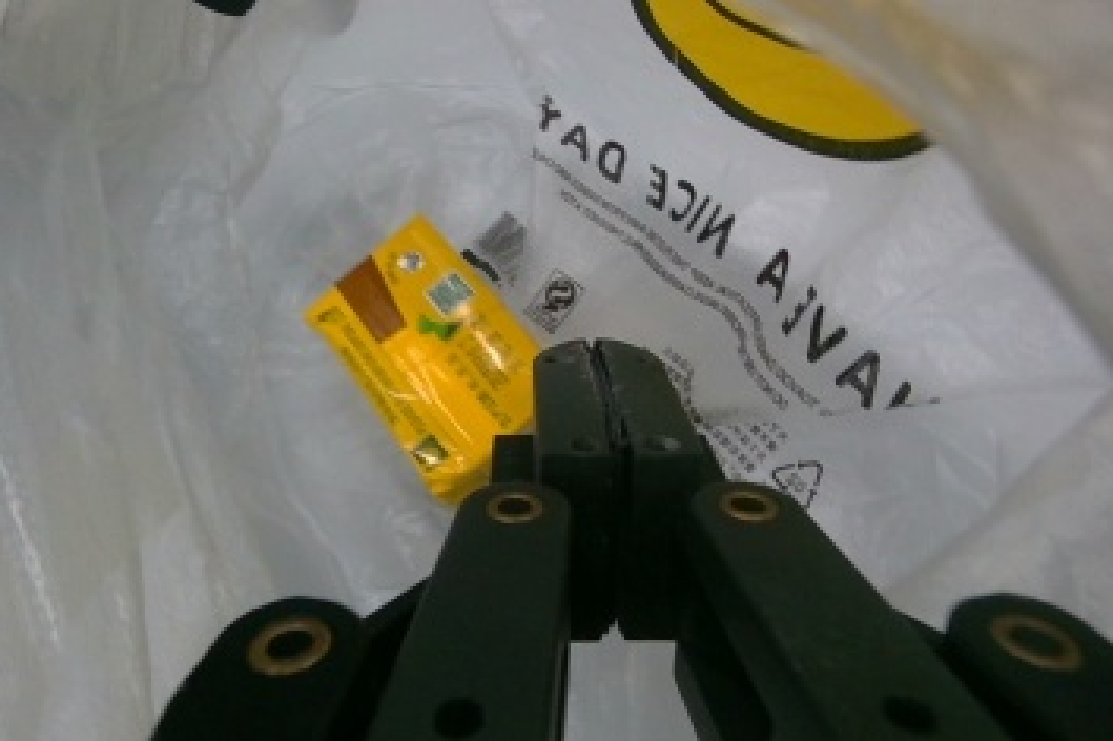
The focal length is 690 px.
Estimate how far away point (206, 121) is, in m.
0.36
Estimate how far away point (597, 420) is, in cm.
8.8
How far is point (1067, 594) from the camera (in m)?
0.21
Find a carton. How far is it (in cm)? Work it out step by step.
Location: (427, 357)
Edge pixels: (376, 407), (505, 305)
Span in pixels = sqrt((505 - 376)**2 + (407 - 305)**2) = 164 px
True span ~ 3.9 cm
Distance from the camera = focal length * true span / span in pixels = 690 * 3.9 / 164 = 16.4 cm
